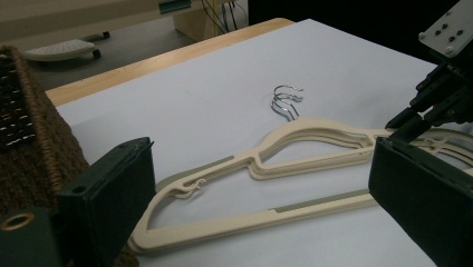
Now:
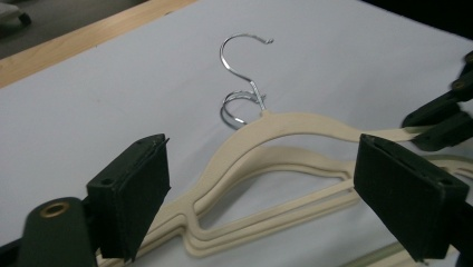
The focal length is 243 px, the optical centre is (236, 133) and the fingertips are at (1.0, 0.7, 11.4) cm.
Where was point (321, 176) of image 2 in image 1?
[341, 145]
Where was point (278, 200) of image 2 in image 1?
[311, 155]
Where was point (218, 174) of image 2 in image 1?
[272, 141]
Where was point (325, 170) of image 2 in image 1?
[344, 141]
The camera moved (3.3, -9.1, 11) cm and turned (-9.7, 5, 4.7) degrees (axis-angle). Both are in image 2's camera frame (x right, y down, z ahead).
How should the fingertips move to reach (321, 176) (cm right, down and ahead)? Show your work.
Same point in image 1: (341, 145)
Lens distortion: small
With the camera's turn undone = (341, 145) rotated by (9.7, -5, -4.7) degrees = (316, 96)
Parallax in y = 96 - 176 = -80 px
Pixels from centre = 96 - 133 = -37 px
Depth = (focal length × move down - pixels from centre × move ahead) / parallax = (243 × (-9.1) - (-37) × 11) / (-80) = (-2211.3 - (-407)) / (-80) = -1804.3 / (-80) = 22.6 cm
Right of the camera = (x - centre x) × depth / focal length = (321 - 236) × 22.6 / 243 = 7.9 cm
Down from the camera = (y - centre y) × depth / focal length = (176 - 133) × 22.6 / 243 = 4.0 cm
From the fingertips = (right, down, depth) - fingertips = (7.9, 4.0, 22.6) - (1.0, 0.7, 11.4) = (6.9, 3.3, 11.2) cm
Between the fingers? no
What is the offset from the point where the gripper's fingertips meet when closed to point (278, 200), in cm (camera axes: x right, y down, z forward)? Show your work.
Same point in image 1: (311, 155)
Lens distortion: small
With the camera's turn undone = (311, 155) rotated by (9.7, -5, -4.7) degrees = (288, 109)
Parallax in y = 109 - 200 = -91 px
Pixels from centre = 109 - 133 = -24 px
Depth = (focal length × move down - pixels from centre × move ahead) / parallax = (243 × (-9.1) - (-24) × 11) / (-91) = (-2211.3 - (-264)) / (-91) = -1947.3 / (-91) = 21.4 cm
Right of the camera = (x - centre x) × depth / focal length = (278 - 236) × 21.4 / 243 = 3.7 cm
Down from the camera = (y - centre y) × depth / focal length = (200 - 133) × 21.4 / 243 = 5.9 cm
From the fingertips = (right, down, depth) - fingertips = (3.7, 5.9, 21.4) - (1.0, 0.7, 11.4) = (2.7, 5.2, 10.0) cm
Between the fingers? no
